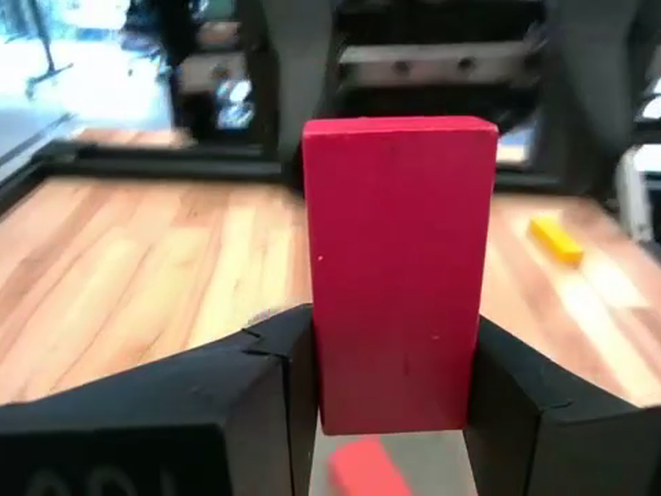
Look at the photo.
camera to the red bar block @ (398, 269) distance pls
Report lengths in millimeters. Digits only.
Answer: 79
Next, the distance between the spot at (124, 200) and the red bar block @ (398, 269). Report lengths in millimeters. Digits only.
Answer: 528
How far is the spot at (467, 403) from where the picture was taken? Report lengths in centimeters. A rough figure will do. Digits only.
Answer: 9
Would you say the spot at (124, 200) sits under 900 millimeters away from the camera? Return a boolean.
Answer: True
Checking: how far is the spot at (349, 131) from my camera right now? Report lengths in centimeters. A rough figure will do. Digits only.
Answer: 7
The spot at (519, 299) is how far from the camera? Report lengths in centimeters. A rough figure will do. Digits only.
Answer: 42
